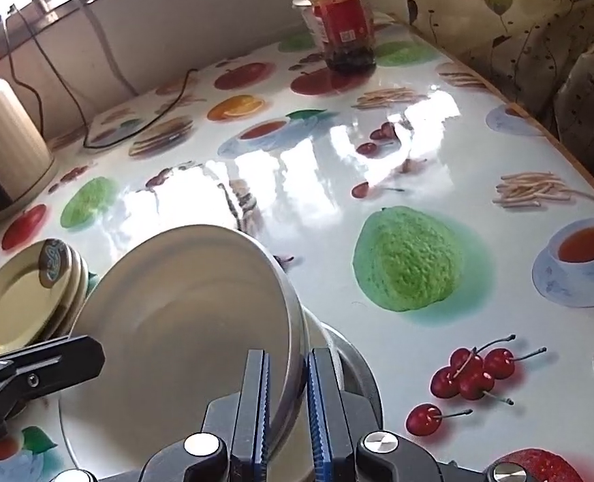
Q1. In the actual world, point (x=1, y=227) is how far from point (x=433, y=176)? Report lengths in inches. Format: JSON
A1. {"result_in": 22.4}

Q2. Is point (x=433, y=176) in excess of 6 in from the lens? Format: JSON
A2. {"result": true}

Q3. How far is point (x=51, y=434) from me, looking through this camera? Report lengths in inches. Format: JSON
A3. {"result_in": 9.6}

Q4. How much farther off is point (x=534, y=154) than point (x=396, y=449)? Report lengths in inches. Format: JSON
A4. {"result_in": 8.8}

